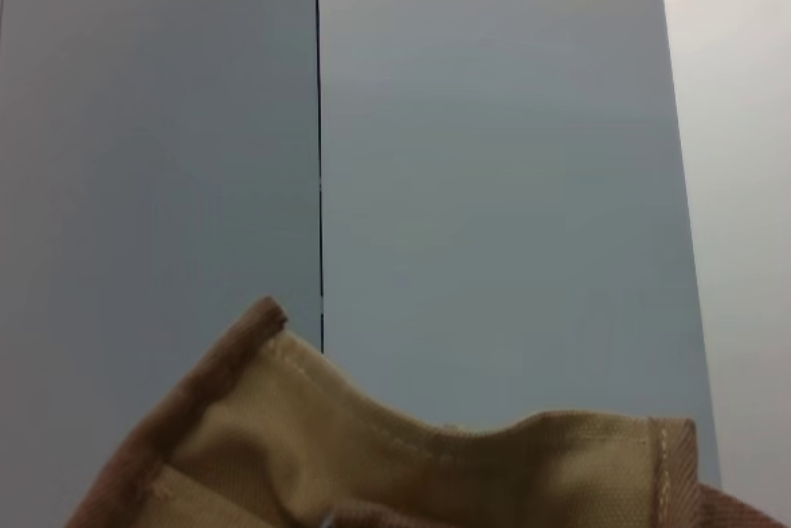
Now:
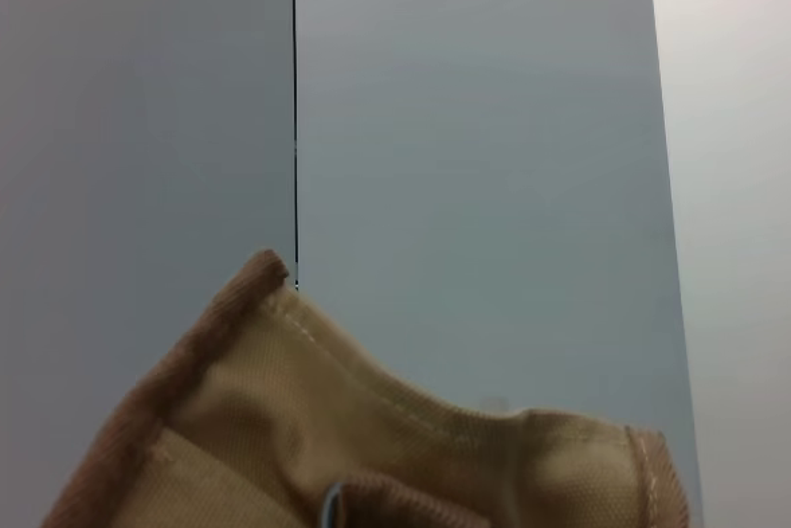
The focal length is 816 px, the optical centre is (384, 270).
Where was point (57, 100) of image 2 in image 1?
[96, 153]
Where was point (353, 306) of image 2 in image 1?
[381, 342]
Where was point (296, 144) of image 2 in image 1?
[321, 185]
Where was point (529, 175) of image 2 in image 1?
[549, 208]
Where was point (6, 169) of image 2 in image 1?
[51, 221]
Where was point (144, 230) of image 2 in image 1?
[179, 274]
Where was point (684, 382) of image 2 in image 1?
[711, 409]
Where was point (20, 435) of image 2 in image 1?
[67, 475]
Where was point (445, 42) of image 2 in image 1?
[462, 83]
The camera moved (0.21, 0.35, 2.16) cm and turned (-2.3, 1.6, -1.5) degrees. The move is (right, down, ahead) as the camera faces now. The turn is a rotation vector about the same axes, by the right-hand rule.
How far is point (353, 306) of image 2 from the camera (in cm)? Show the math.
Same point in image 1: (381, 342)
Lens distortion: small
Without the rotation = (381, 342) rotated by (2.3, -1.6, 1.5) degrees = (357, 309)
Parallax in x = 357 - 353 = 4 px, too small to triangulate
Depth by eye ≈ 83.0 cm
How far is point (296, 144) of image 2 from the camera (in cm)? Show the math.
Same point in image 1: (321, 185)
Lens distortion: small
Without the rotation = (321, 185) rotated by (2.3, -1.6, 1.5) degrees = (300, 150)
Parallax in y = 150 - 144 = 6 px, too small to triangulate
Depth by eye ≈ 86.1 cm
